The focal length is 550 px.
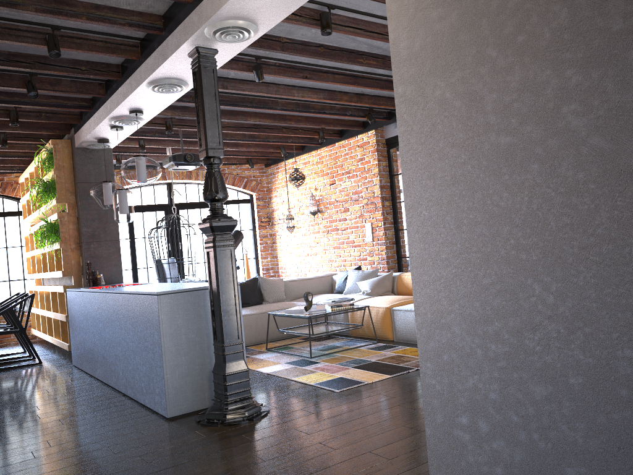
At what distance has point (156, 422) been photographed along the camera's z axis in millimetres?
3570

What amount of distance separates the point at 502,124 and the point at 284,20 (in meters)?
2.54

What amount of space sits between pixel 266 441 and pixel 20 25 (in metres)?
3.19

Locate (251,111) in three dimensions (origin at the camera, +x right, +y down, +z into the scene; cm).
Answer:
(-76, -154, 649)

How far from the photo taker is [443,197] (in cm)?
184

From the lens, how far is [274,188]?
9.65 m

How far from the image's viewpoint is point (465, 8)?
1720mm

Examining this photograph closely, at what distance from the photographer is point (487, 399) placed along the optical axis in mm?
1746

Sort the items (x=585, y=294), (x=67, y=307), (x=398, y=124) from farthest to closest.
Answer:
(x=67, y=307) > (x=398, y=124) > (x=585, y=294)

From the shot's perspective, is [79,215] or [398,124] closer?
[398,124]

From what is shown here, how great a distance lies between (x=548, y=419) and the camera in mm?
1575

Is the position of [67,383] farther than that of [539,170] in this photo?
Yes

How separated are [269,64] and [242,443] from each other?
10.7 ft

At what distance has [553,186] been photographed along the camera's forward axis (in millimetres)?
1517

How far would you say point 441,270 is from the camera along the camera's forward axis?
187cm

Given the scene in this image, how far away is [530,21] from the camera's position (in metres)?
1.54

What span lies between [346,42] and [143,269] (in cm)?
4335

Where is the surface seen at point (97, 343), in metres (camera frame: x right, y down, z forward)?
(-2.00, 0.94, 5.01)

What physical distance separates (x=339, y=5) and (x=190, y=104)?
8.62ft

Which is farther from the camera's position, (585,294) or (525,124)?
(525,124)

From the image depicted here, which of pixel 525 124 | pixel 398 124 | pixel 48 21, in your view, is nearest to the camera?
pixel 525 124

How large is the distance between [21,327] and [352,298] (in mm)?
3769

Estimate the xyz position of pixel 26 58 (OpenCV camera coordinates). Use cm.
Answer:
(-223, -140, 421)
